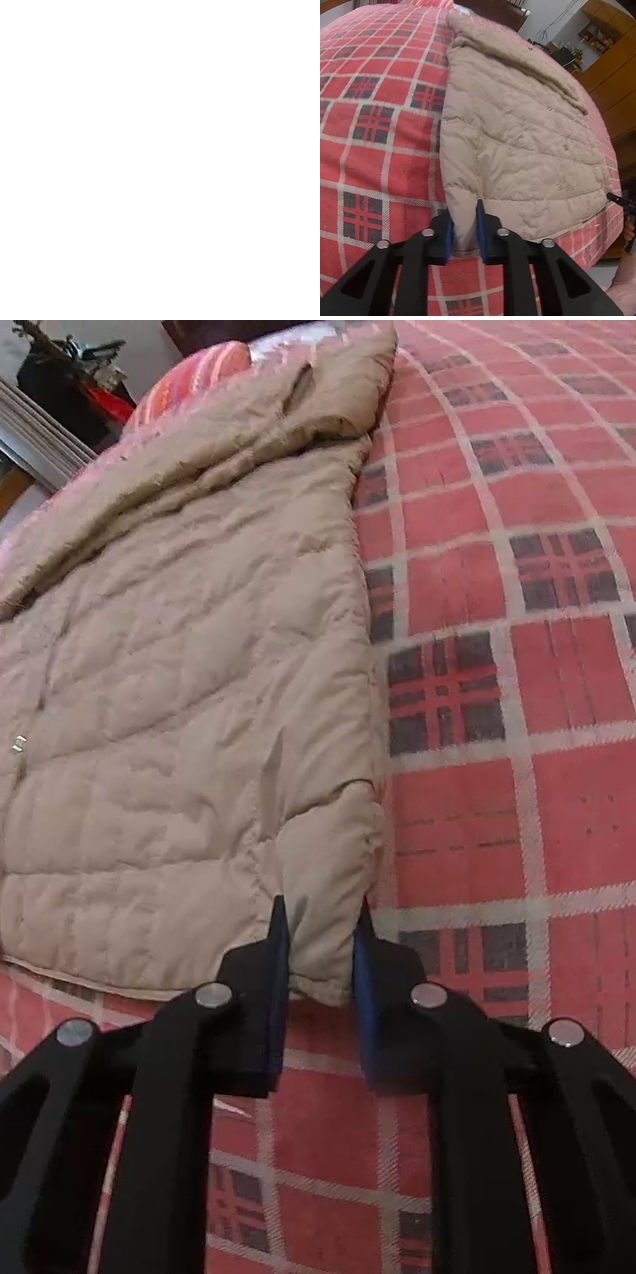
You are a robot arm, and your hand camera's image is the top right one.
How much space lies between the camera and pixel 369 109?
0.417 feet

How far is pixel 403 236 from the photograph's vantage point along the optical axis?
103 mm

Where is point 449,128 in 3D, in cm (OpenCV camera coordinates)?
(-2.8, -2.9, 14.1)

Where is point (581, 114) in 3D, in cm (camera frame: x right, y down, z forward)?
(34.6, -14.7, 39.2)

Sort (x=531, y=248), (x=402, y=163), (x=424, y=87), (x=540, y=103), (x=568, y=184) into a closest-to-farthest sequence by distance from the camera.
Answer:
(x=531, y=248) → (x=402, y=163) → (x=424, y=87) → (x=568, y=184) → (x=540, y=103)

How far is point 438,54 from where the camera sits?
20.8cm

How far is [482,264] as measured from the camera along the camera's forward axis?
0.391ft

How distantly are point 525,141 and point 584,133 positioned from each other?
11.52 inches

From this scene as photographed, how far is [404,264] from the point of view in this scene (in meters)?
0.048

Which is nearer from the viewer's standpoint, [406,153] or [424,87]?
[406,153]

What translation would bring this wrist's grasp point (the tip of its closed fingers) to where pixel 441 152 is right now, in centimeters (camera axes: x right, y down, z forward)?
(-2.1, -4.6, 0.1)

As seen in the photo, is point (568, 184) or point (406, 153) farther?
point (568, 184)

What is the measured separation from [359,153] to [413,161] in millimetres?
57

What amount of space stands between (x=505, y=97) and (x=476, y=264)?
0.221m

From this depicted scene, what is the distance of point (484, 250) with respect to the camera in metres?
0.067

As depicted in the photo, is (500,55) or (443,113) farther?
(500,55)

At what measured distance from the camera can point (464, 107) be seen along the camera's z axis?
16.3cm

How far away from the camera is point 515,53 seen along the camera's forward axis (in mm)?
259

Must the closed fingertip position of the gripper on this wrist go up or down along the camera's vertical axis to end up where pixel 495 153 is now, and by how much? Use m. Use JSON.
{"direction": "up", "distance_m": 0.046}

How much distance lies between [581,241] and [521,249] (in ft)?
0.767

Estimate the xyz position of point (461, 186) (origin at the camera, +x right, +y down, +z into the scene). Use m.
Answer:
(-0.012, 0.022, 0.114)

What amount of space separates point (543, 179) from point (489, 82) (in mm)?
161

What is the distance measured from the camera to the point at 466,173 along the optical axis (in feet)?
0.398

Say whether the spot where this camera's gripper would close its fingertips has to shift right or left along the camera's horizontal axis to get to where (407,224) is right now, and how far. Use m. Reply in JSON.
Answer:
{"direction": "left", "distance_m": 0.049}

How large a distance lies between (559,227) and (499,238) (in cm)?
14.8

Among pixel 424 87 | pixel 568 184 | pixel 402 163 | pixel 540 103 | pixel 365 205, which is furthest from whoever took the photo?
pixel 540 103

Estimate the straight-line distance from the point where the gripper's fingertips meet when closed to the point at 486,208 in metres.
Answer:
0.021
